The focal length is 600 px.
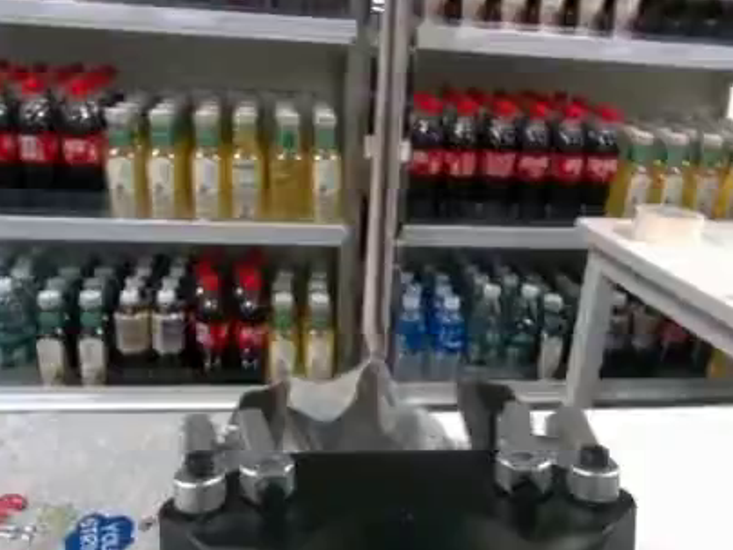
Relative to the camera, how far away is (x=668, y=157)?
1180mm

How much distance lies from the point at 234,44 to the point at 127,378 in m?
0.741

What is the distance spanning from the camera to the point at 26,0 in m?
0.947

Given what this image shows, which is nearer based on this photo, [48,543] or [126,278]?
[48,543]

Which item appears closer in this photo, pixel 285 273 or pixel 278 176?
pixel 278 176

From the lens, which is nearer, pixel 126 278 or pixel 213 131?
pixel 213 131

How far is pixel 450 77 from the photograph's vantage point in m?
1.350

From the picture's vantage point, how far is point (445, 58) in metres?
1.323

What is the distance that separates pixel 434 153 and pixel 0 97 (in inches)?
30.00

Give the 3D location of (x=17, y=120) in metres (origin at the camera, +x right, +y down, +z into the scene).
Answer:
(-0.600, -0.264, 1.018)

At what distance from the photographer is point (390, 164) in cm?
96.4

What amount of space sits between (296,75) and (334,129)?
35.1 centimetres

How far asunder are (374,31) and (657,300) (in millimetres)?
577

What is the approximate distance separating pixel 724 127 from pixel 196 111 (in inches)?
43.70

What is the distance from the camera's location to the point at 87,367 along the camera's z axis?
3.708 ft

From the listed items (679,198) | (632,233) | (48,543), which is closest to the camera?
(48,543)

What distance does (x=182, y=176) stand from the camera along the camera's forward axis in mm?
1078

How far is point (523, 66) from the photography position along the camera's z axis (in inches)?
53.91

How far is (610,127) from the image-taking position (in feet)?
3.803

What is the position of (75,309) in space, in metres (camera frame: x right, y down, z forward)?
(-0.559, 0.066, 1.145)

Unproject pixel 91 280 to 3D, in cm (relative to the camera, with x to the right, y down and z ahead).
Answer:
(-54.6, 1.1, 118.4)

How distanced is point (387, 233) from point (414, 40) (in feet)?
1.007

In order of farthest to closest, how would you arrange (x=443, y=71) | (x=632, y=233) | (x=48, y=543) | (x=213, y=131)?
(x=443, y=71), (x=213, y=131), (x=632, y=233), (x=48, y=543)
